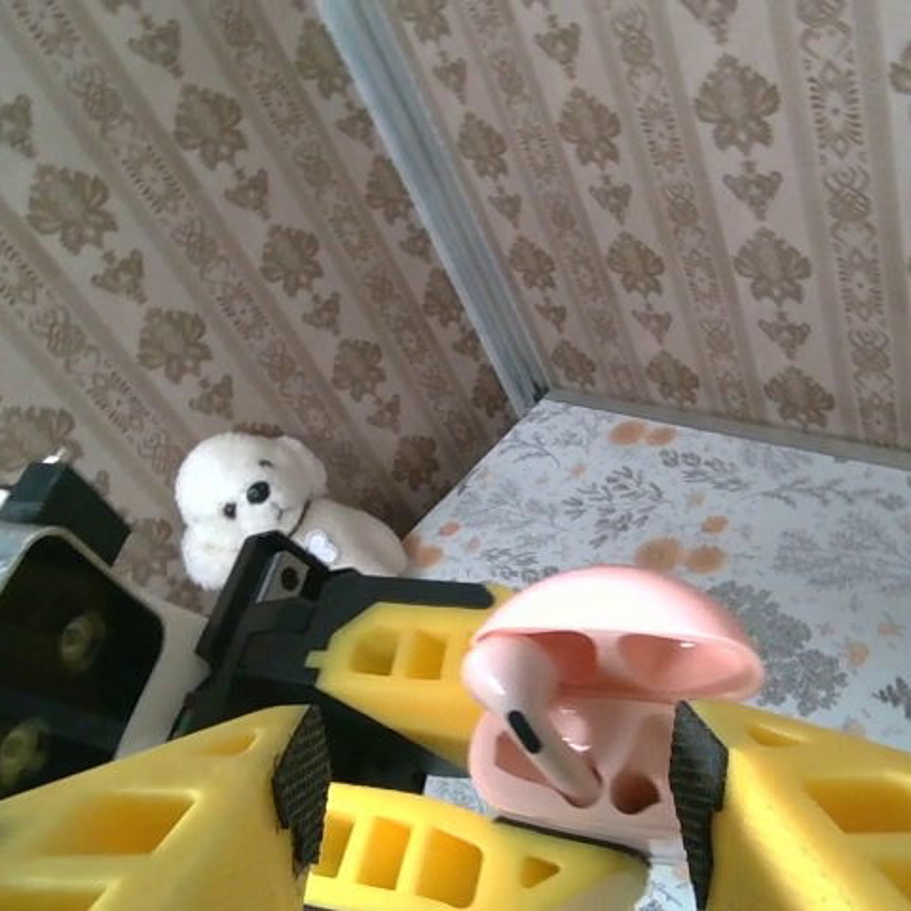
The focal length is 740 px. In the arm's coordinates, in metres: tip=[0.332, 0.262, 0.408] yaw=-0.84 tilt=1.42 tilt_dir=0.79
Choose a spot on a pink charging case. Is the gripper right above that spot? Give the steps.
Pink charging case: pixel (640, 644)
Where the gripper would land: (598, 875)
Gap right in the image ~ 0.018 m
Gap up in the image ~ 0.022 m
Image right, in the arm's axes = (cos(yaw), sin(yaw)) = (cos(-0.84), sin(-0.84)) = (0.667, -0.745)
Image up, in the arm's axes = (-sin(yaw), cos(yaw)) = (0.745, 0.667)
Move = gap right * image right + gap up * image up = 0.018 * (0.667, -0.745) + 0.022 * (0.745, 0.667) = (0.028, 0.001) m
New position = tip + move = (0.332, 0.262) + (0.028, 0.001) = (0.360, 0.263) m
Length of the move = sqrt(0.028**2 + 0.001**2) = 0.028 m
Lined up (within 0.02 m)? 0.028 >= 0.02, so no
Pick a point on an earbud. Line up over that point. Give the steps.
Earbud: pixel (509, 672)
Where the gripper would land: (598, 875)
Gap right in the image ~ -0.002 m
Gap up in the image ~ 0.020 m
Image right, in the arm's axes = (cos(yaw), sin(yaw)) = (cos(-0.84), sin(-0.84)) = (0.667, -0.745)
Image up, in the arm's axes = (-sin(yaw), cos(yaw)) = (0.745, 0.667)
Move = gap right * image right + gap up * image up = -0.002 * (0.667, -0.745) + 0.020 * (0.745, 0.667) = (0.014, 0.015) m
New position = tip + move = (0.332, 0.262) + (0.014, 0.015) = (0.346, 0.277) m
Length of the move = sqrt(0.014**2 + 0.015**2) = 0.021 m
Lined up to begin with (within 0.02 m)? 0.021 >= 0.02, so no
